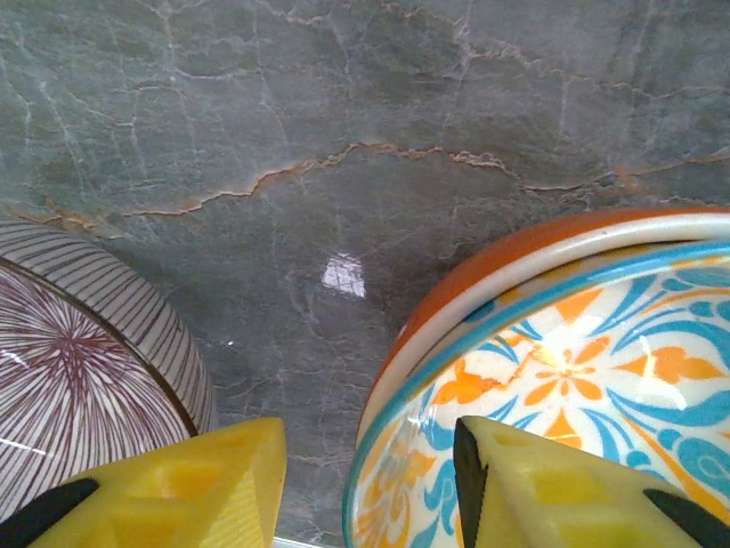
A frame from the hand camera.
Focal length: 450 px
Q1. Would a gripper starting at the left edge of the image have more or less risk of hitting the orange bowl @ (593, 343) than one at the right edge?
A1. less

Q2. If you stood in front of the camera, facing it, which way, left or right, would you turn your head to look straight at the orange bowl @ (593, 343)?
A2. left

